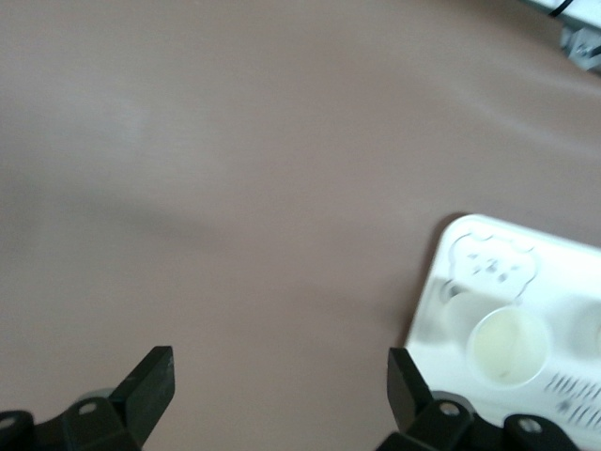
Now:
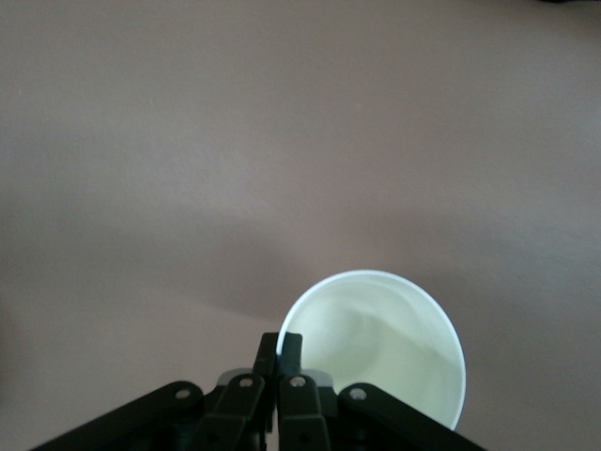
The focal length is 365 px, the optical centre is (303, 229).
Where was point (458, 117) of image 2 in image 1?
[276, 23]
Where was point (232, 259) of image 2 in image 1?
[86, 124]
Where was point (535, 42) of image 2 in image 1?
out of view
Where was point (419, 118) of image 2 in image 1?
[246, 20]
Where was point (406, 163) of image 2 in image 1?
[233, 56]
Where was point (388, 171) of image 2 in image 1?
[219, 61]
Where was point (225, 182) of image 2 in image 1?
[83, 57]
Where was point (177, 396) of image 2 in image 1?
on the gripper
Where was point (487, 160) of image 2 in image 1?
[297, 60]
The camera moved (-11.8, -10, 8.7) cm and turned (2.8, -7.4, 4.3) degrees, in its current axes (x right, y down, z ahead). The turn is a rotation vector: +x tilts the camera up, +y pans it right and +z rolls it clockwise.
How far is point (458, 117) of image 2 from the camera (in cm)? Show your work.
In image 1: (276, 23)
Lens distortion: small
Corrected for the turn = (276, 23) rotated by (-2.8, 7.4, -4.3) degrees = (309, 47)
Parallax in x = 309 - 458 = -149 px
Pixels from centre = 309 - 303 = 6 px
Depth = (focal length * move right - pixels from centre * move ahead) / parallax = (365 * (-11.8) - 6 * 8.7) / (-149) = (-4307 - 52.2) / (-149) = -4359.2 / (-149) = 29.3 cm
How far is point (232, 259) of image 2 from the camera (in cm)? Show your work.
In image 1: (86, 124)
Lens distortion: small
Corrected for the turn = (86, 124) rotated by (-2.8, 7.4, -4.3) degrees = (142, 163)
Parallax in y = 163 - 259 = -96 px
Pixels from centre = 163 - 229 = -66 px
Depth = (focal length * move down - pixels from centre * move ahead) / parallax = (365 * (-10) - (-66) * 8.7) / (-96) = (-3650 - (-574.2)) / (-96) = -3075.8 / (-96) = 32.0 cm
